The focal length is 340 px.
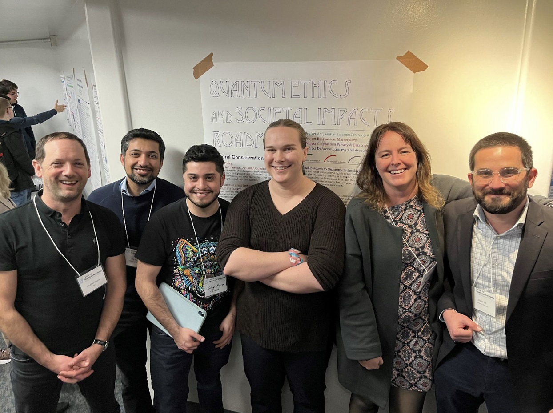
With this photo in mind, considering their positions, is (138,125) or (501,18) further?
(138,125)

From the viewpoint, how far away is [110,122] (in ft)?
7.37

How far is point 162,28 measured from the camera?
201 centimetres

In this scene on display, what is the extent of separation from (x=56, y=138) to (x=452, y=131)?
1.86 meters

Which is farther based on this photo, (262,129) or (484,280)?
(262,129)

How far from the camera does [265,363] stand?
1749 millimetres

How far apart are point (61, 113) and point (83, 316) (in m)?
5.58

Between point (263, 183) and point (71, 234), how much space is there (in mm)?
916

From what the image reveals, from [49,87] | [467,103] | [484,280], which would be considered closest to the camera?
[484,280]

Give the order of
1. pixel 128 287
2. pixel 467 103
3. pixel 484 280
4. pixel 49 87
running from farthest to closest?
pixel 49 87
pixel 128 287
pixel 467 103
pixel 484 280

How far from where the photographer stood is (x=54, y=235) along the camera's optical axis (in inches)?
59.4

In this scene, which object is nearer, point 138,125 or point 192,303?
point 192,303

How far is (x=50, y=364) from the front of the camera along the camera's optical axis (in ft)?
5.08

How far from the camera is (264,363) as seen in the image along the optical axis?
1750mm

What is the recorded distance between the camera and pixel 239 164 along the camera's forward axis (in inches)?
82.2

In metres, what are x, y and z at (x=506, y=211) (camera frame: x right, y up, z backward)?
(0.85, -0.02, -1.28)

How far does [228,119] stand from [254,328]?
3.88 feet

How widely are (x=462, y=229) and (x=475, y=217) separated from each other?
70 millimetres

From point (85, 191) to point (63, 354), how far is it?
4558 mm

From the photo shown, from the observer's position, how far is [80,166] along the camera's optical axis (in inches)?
61.9

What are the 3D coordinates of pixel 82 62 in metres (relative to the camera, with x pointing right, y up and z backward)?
(-1.86, 1.38, -3.30)

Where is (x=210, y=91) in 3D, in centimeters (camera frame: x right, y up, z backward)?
(-39, 68, -203)

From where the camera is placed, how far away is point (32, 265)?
4.80 ft
